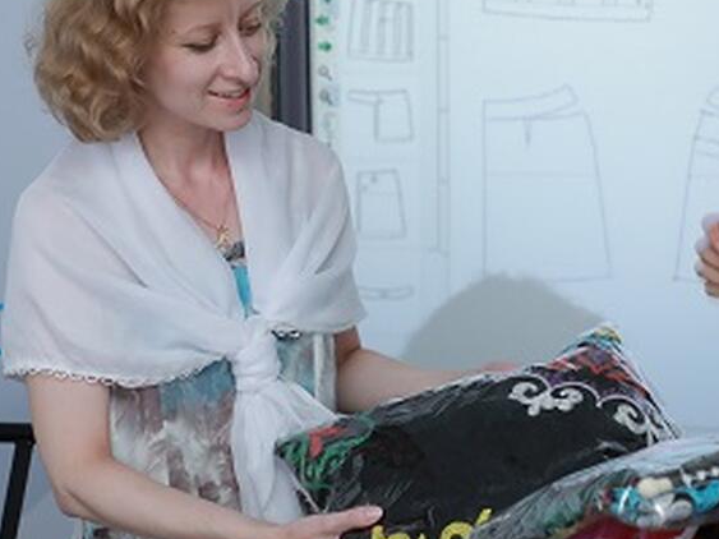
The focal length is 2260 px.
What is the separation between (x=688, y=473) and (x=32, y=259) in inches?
30.1

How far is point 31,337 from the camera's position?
6.42 feet

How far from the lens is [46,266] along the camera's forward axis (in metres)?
1.96

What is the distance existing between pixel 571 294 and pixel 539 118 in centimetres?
24

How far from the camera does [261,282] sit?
6.61 ft

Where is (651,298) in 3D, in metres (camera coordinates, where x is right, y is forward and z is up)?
(0.39, 2.97, -0.04)

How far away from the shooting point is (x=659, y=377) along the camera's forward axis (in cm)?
297

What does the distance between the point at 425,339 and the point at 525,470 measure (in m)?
1.39

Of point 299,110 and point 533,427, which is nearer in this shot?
point 533,427

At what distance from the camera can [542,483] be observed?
1724mm

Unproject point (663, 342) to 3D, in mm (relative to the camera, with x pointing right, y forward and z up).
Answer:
(401, 2968, -97)

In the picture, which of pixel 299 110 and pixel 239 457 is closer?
pixel 239 457

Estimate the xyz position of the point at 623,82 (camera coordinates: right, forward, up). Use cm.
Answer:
(35, 294, 24)

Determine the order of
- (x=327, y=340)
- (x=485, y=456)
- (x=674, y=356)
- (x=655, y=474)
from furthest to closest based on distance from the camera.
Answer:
(x=674, y=356), (x=327, y=340), (x=485, y=456), (x=655, y=474)

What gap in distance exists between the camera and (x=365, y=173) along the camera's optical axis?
10.3 feet

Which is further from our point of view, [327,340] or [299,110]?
[299,110]

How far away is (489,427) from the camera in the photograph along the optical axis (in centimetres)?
178

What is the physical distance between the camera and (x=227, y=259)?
6.64 ft

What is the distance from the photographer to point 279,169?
2072 millimetres

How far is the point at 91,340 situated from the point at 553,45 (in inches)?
47.5

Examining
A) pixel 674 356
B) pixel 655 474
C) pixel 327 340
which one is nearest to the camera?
pixel 655 474

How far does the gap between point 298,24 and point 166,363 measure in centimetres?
123

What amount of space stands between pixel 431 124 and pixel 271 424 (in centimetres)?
119
